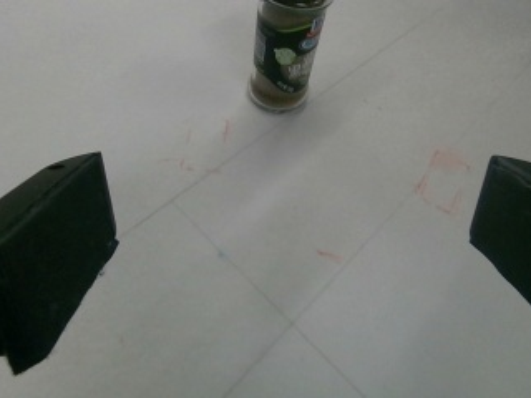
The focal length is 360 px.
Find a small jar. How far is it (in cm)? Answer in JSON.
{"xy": [291, 19], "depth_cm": 18.8}
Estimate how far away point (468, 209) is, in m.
0.218
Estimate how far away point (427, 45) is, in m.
0.300
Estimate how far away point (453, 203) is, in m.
0.219
